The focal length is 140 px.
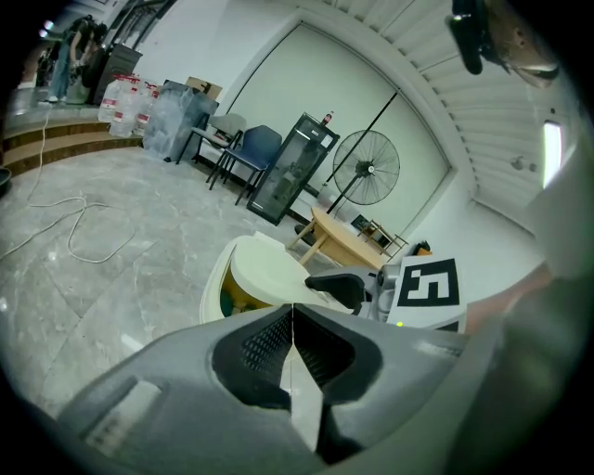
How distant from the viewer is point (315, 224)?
41.17 inches

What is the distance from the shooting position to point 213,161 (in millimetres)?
1594

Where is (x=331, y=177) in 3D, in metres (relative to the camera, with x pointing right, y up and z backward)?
(0.565, 0.858, -1.940)

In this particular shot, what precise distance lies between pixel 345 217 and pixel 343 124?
1308mm

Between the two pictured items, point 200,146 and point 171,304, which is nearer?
point 171,304

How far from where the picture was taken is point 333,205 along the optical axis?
5.249 feet

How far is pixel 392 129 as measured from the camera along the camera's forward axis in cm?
153.5

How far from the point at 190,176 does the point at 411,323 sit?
1716mm

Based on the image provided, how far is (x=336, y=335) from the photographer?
0.218 ft

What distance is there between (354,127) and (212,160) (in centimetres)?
199.0

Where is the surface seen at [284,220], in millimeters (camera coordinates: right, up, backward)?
(-113, 196, -1759)

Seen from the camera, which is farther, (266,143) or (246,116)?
(246,116)

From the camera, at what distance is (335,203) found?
1.582 metres

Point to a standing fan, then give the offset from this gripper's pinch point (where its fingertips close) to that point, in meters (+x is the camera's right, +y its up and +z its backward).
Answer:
(367,170), offset (0.772, 0.749, -1.199)

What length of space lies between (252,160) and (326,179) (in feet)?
3.668

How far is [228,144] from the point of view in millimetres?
1192

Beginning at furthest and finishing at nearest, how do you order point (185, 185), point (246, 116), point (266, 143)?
point (246, 116)
point (266, 143)
point (185, 185)

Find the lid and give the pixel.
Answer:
(265, 271)

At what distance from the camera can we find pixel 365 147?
1209mm
